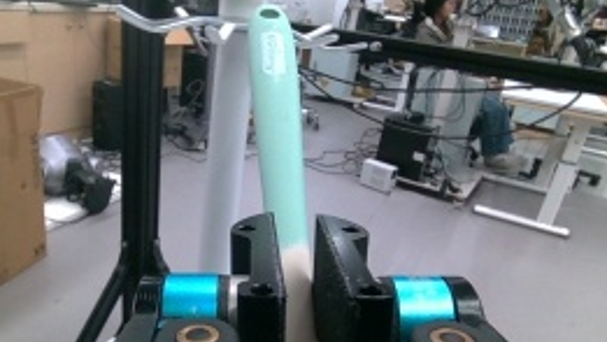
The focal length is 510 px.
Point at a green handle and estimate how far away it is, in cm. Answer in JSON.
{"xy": [280, 131], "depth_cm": 12.8}
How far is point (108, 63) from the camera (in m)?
3.274
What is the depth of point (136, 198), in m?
1.352
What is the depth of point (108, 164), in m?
2.898
